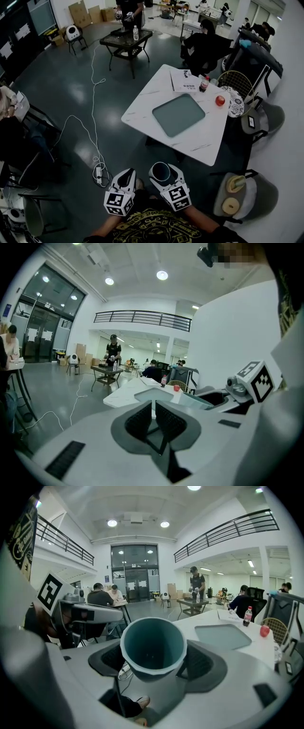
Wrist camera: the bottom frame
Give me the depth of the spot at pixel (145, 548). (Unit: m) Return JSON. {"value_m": 4.685}
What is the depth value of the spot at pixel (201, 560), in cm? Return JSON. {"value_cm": 292.5}
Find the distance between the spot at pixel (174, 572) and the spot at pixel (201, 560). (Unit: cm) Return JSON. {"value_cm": 252.5}
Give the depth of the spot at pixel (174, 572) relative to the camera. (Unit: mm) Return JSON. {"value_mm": 5299}
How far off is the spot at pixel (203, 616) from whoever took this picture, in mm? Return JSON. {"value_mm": 604}
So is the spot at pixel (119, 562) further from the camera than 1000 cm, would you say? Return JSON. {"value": false}
